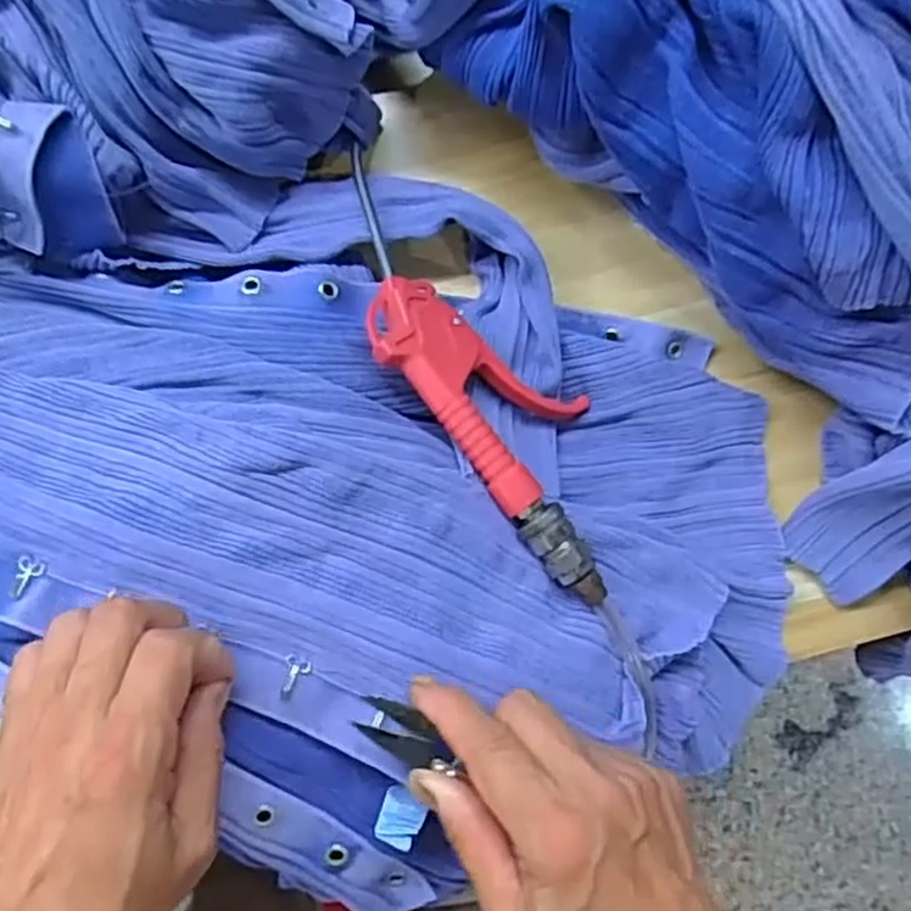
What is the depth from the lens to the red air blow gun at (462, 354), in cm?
40.4
